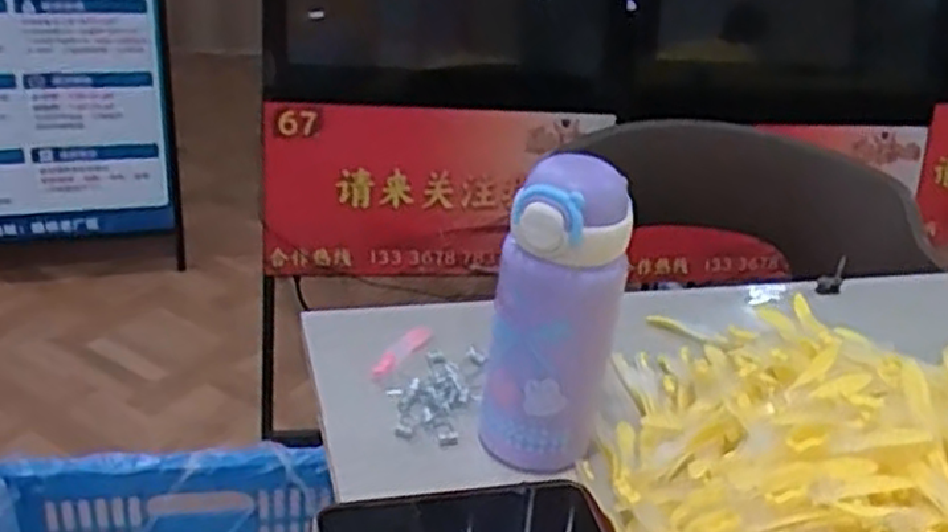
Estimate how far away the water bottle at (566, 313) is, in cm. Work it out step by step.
Opposite edges: (584, 153), (521, 471)
Actual size ≈ 19.9 cm
Apparent size = √((584 − 521)² + (471 − 153)²) = 324 px
Focal length ≈ 940 px
Depth = focal length × actual size / apparent size = 940 × 19.9 / 324 = 57.7 cm
